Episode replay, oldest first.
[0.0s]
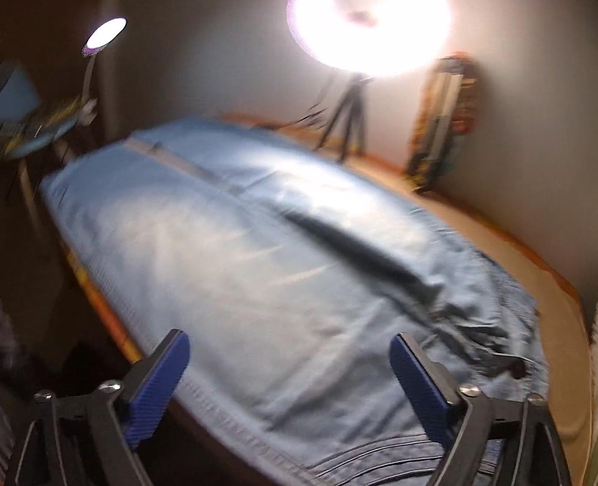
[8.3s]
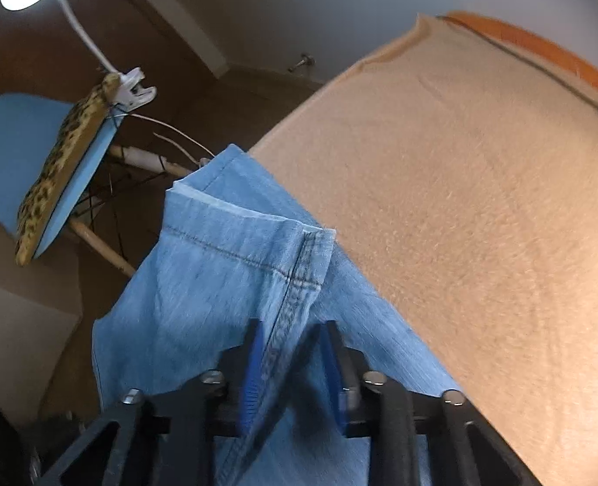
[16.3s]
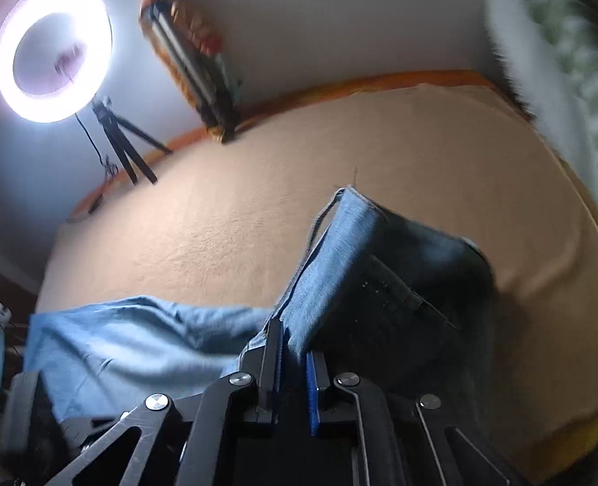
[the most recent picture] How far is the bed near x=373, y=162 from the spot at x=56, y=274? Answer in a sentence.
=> A string stretched from the bed near x=373, y=162 to the spot at x=56, y=274 would measure 0.765 m.
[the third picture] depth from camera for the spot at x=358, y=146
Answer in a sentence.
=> In camera coordinates, the spot at x=358, y=146 has a depth of 0.341 m.
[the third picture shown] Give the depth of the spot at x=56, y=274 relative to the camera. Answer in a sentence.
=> Seen from the camera, the spot at x=56, y=274 lies at a depth of 0.490 m.
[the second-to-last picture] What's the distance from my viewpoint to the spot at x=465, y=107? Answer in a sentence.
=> The z-distance from the camera to the spot at x=465, y=107 is 0.144 m.
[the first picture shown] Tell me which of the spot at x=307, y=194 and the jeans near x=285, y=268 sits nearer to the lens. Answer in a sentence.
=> In the depth comparison of the spot at x=307, y=194 and the jeans near x=285, y=268, the closer one is the jeans near x=285, y=268.
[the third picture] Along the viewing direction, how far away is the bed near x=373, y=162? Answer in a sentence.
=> The bed near x=373, y=162 appears at a camera distance of 0.318 m.
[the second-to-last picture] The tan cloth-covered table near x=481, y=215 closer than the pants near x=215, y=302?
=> Yes
